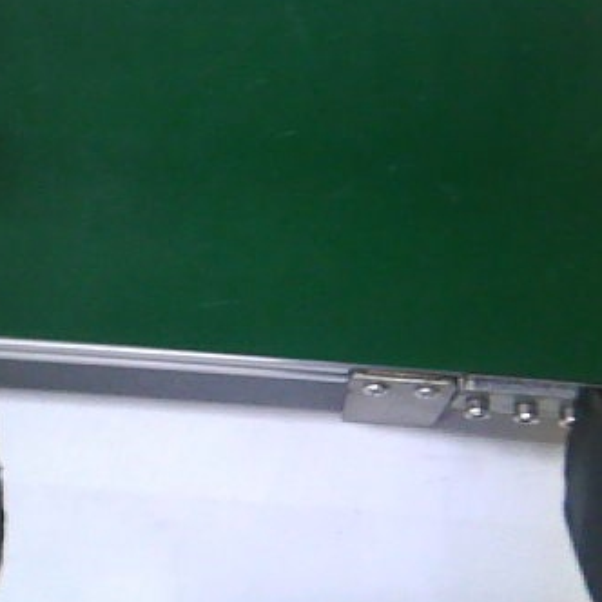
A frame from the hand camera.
1. How far away from the fingertips is the glossy green conveyor belt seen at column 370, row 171?
189 mm
